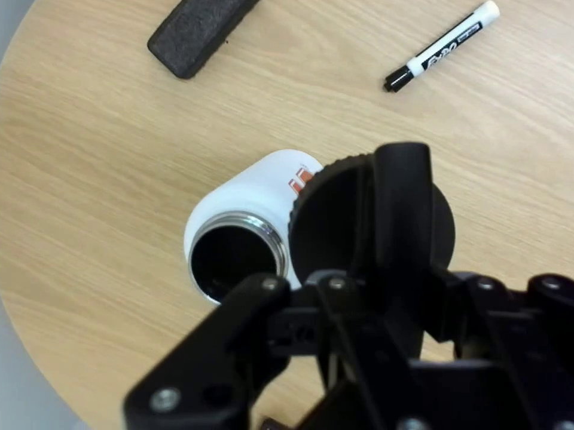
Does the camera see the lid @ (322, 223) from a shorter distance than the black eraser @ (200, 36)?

Yes.

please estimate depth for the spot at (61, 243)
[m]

0.551 metres.

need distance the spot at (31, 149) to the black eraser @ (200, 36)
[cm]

25.0 centimetres.

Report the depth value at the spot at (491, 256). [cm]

47.4 centimetres.

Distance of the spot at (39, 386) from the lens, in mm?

766 millimetres.

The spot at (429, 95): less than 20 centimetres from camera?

No.

